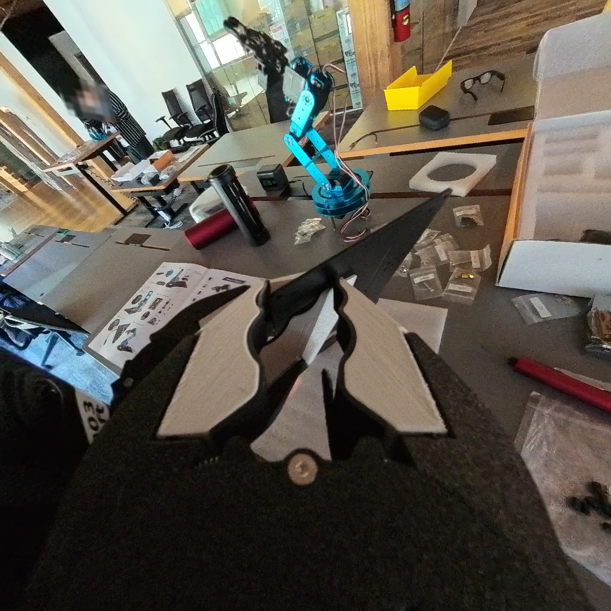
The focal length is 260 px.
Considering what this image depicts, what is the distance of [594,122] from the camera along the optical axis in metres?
0.391

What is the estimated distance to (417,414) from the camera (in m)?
0.066

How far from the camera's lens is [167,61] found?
4447mm

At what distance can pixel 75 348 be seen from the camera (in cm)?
247.7

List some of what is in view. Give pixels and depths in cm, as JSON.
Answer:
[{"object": "plate", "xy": [396, 238], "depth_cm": 15.7}]

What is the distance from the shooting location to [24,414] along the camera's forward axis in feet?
0.264

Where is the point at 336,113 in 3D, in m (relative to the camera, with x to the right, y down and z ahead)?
(0.440, -2.758, 3.675)

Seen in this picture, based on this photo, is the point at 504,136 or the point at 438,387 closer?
the point at 438,387

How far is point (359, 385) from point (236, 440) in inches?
1.39

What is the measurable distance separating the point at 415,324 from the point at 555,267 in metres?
0.170

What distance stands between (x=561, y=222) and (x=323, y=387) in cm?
38.8

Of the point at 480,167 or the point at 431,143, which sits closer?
the point at 480,167

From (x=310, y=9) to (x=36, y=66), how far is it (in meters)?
5.227

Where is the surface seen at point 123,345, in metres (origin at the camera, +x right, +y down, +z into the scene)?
(-0.408, 0.090, 0.575)

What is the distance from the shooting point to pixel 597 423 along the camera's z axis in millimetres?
251

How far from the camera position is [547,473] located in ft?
0.793

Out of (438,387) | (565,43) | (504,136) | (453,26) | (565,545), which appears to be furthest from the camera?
(453,26)

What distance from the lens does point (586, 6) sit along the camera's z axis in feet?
10.395
